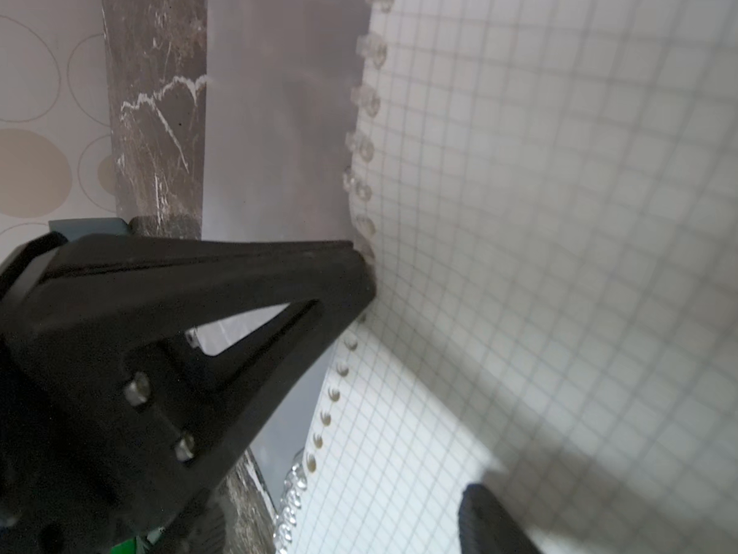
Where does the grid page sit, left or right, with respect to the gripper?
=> Right.
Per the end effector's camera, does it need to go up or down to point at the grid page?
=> Up.
